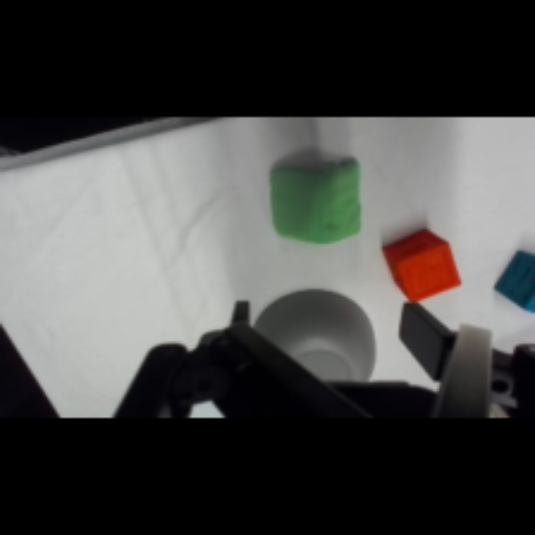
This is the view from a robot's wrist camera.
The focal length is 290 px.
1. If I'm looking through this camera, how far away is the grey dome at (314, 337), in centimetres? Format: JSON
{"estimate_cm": 34.0}
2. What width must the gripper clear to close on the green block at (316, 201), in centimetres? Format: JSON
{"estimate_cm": 9.5}
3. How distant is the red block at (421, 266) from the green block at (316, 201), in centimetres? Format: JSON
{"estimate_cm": 13.3}
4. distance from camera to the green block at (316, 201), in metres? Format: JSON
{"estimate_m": 0.309}
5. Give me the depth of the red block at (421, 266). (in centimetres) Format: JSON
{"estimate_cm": 31.1}
